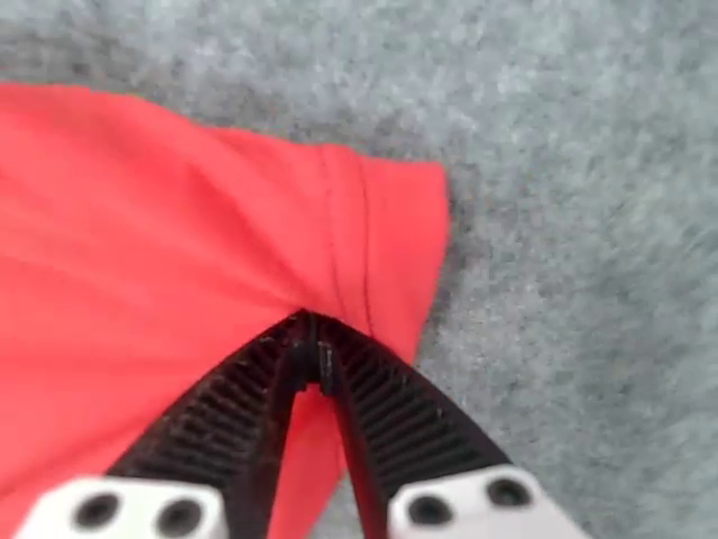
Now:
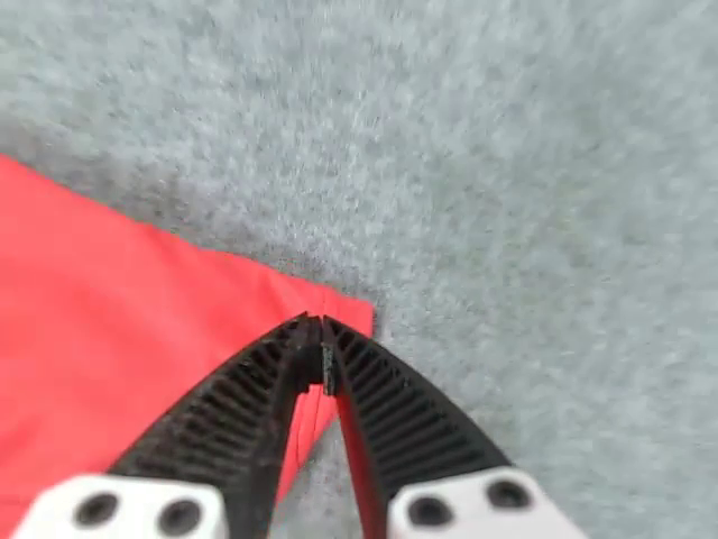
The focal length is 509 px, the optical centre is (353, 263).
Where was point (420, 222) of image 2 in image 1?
[620, 66]
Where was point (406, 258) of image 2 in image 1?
[583, 146]
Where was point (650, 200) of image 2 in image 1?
out of view
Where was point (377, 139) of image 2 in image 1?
out of view
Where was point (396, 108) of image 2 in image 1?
out of view
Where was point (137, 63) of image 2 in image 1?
out of view
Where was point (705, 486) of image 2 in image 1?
out of view
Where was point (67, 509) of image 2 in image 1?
on the gripper
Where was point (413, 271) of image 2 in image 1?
[594, 171]
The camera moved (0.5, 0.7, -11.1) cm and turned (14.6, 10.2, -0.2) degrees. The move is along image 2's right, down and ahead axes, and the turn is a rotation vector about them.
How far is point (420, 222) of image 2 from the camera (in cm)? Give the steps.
In image 1: (620, 66)
Lens distortion: small
Without the rotation = (620, 66) rotated by (-14.6, -10.2, 0.2) degrees = (502, 214)
Parallax in x = 502 − 420 = 82 px
Pixels from centre = 502 − 353 = 149 px
Depth = (focal length × move right − pixels from centre × move ahead) / parallax = (509 × 0.5 − 149 × (-11.1)) / 82 = (254.5 − (-1653.9)) / 82 = 1908.4 / 82 = 23.3 cm
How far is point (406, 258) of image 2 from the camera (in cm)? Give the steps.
In image 1: (583, 146)
Lens distortion: small
Without the rotation = (583, 146) rotated by (-14.6, -10.2, 0.2) degrees = (477, 282)
Parallax in x = 477 − 406 = 71 px
Pixels from centre = 477 − 353 = 124 px
Depth = (focal length × move right − pixels from centre × move ahead) / parallax = (509 × 0.5 − 124 × (-11.1)) / 71 = (254.5 − (-1376.4)) / 71 = 1630.9 / 71 = 23.0 cm
